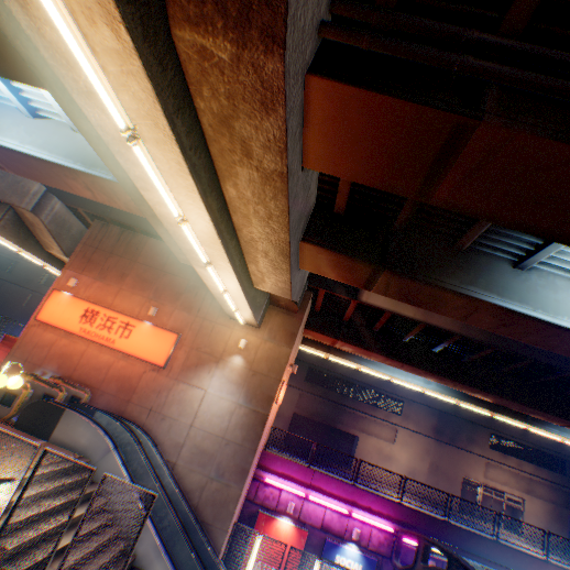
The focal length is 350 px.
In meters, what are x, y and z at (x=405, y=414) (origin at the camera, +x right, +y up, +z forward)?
(13.34, -14.13, 38.84)

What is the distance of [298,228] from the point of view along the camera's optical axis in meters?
8.87

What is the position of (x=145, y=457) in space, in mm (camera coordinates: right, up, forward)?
(-4947, -6124, 13162)

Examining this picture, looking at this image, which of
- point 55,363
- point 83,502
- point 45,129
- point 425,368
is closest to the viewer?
point 83,502

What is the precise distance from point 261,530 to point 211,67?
20092mm

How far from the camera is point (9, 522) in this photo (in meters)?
7.18

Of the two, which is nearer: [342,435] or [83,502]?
[83,502]

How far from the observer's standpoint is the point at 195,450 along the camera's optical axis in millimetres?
15429

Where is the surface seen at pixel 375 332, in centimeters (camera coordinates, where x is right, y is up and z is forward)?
(530, -273, 2032)

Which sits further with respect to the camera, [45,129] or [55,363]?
[55,363]

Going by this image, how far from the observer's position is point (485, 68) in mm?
4390

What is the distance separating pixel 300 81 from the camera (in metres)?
4.75

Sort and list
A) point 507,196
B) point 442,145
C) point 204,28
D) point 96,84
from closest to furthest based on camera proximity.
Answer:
point 204,28, point 96,84, point 442,145, point 507,196

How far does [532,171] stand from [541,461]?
149 ft

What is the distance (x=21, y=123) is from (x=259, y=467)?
18003 mm

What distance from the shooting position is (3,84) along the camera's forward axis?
10392 millimetres

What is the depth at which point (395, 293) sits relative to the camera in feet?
36.1

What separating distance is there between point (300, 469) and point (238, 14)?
19.8m

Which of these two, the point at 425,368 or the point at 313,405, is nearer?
the point at 425,368

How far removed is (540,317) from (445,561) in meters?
15.0

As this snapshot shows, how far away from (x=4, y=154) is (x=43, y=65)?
8.59m

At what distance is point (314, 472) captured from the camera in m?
18.8

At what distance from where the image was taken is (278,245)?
28.5ft
